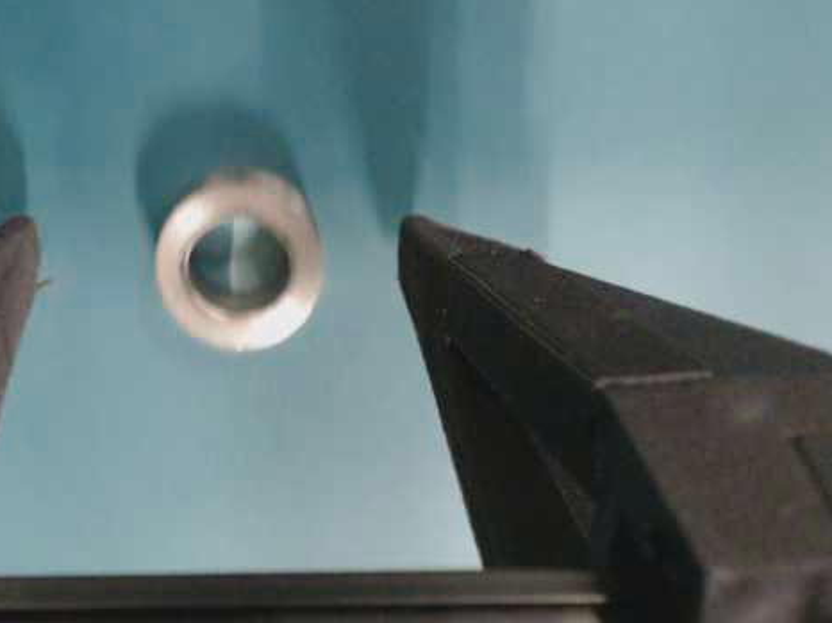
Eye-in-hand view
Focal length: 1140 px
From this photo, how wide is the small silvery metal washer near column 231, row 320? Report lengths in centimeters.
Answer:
Around 2.0 centimeters, I'd say.
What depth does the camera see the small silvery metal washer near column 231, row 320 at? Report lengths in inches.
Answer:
I'd say 5.6 inches.
